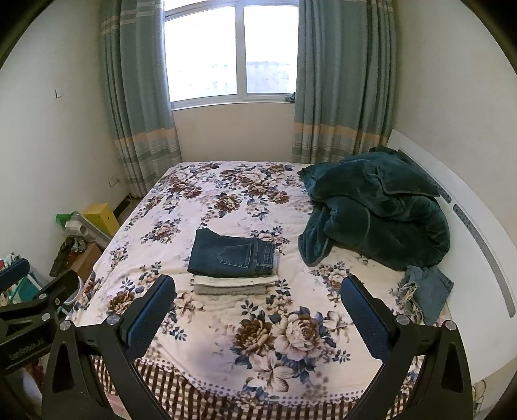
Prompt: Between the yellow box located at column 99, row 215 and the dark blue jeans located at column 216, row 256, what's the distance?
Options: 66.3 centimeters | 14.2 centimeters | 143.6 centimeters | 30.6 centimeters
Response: 143.6 centimeters

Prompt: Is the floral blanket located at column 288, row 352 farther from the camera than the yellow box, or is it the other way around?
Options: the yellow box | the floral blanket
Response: the yellow box

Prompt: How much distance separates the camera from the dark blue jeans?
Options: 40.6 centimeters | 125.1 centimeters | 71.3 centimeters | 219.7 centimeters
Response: 71.3 centimeters

